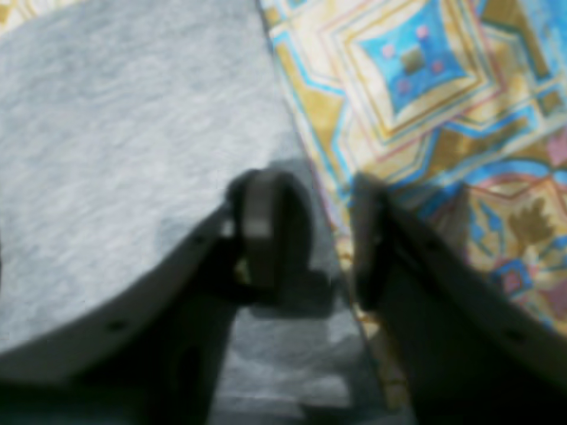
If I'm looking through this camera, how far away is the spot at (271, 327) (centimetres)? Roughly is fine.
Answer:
12 centimetres.
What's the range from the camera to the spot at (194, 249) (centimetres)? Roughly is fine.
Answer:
8 centimetres.
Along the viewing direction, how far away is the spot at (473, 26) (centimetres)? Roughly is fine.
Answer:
10 centimetres.
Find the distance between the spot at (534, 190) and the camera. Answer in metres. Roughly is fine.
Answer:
0.11 metres.
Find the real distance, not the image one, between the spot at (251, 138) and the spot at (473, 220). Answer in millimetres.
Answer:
85 millimetres.
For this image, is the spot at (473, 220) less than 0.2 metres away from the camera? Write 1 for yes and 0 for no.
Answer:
1
